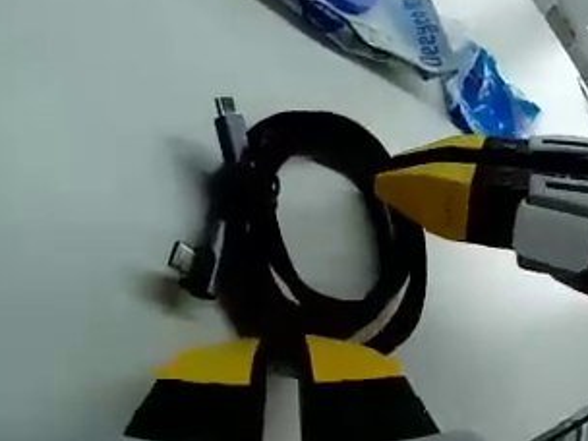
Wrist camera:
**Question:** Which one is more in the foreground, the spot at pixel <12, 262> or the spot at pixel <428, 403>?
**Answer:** The spot at pixel <12, 262>.

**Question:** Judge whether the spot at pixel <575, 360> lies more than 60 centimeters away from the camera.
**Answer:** No.

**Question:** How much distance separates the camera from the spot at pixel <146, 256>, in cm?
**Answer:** Approx. 11.9 centimeters.

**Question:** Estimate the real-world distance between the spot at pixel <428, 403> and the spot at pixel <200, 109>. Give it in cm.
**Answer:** Approx. 17.0 centimeters.

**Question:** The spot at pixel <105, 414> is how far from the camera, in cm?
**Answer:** Approx. 9.8 centimeters.

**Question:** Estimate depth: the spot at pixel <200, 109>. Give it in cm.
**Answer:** Approx. 14.4 centimeters.

